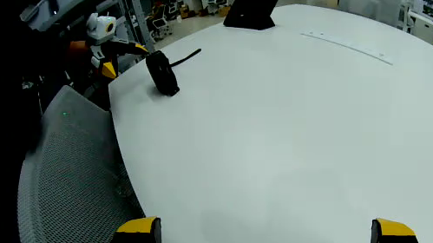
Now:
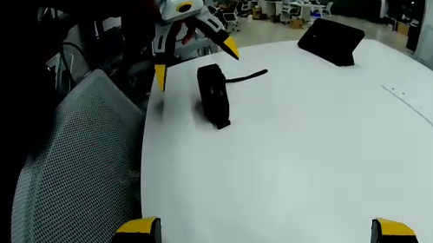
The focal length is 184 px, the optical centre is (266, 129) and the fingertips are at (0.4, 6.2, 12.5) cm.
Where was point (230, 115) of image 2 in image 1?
[178, 83]
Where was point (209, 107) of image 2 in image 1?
[160, 83]
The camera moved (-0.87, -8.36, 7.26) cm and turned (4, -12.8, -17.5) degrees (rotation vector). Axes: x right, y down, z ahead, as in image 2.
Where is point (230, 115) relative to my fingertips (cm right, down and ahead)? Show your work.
Same point in image 1: (178, 83)
Lens distortion: too large to triangulate
Estimated depth: about 32.5 cm
Right of the camera: about -6.5 cm
Down from the camera: about -2.6 cm
From the fingertips = (right, down, depth) - fingertips = (-6.5, -2.6, 32.5) - (0.4, 6.2, 12.5) = (-6.9, -8.8, 20.0) cm
Is that point where the fingertips would close? no
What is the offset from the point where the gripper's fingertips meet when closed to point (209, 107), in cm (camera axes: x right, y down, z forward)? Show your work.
Same point in image 1: (160, 83)
Lens distortion: too large to triangulate
Estimated depth: about 31.0 cm
Right of the camera: about -10.0 cm
Down from the camera: about -4.0 cm
From the fingertips = (right, down, depth) - fingertips = (-10.0, -4.0, 31.0) - (0.4, 6.2, 12.5) = (-10.4, -10.2, 18.5) cm
Is that point where the fingertips would close? no
